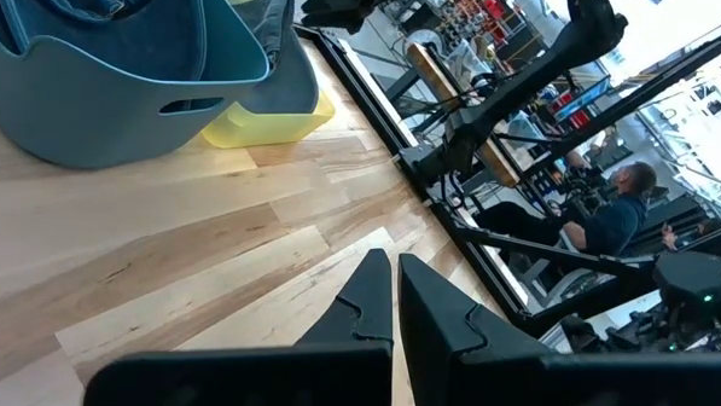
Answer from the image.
**How far is the desk near (435, 76) away from the loose grey hat near (289, 76)? A rough figure will do.**
139 centimeters

**Note to self: check how much farther the desk near (435, 76) is from the camera than the loose grey hat near (289, 76). A rough figure will do.**
125 centimeters

**What distance is pixel (437, 343) from the camera at? A rough figure will do.**
7 centimeters

